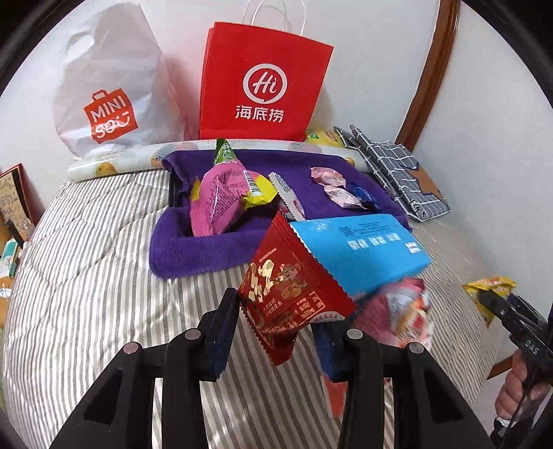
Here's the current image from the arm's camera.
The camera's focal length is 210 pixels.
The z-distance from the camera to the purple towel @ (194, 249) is 175 mm.
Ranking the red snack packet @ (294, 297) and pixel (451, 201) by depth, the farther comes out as pixel (451, 201).
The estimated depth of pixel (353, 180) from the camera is 373 mm.
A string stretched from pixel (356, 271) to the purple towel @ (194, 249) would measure 136 mm.
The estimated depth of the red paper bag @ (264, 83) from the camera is 315 mm.
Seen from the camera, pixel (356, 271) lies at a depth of 157 mm.
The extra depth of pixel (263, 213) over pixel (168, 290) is 86 mm.
